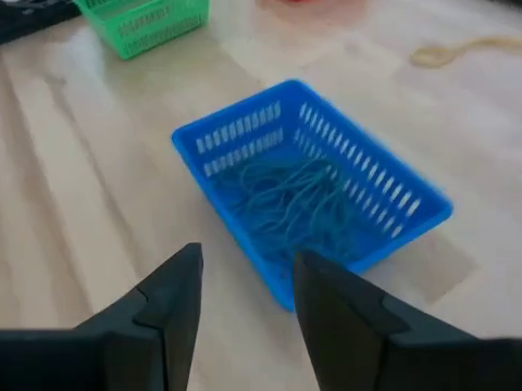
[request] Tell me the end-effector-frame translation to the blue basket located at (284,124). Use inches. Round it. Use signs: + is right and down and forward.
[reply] 2, 0, 8
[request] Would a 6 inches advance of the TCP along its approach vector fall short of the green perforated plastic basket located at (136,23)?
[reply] yes
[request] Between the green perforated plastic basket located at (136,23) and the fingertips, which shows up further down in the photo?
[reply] the fingertips
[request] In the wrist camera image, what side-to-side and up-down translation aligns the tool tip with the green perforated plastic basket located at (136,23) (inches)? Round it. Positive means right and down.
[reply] -4, -4
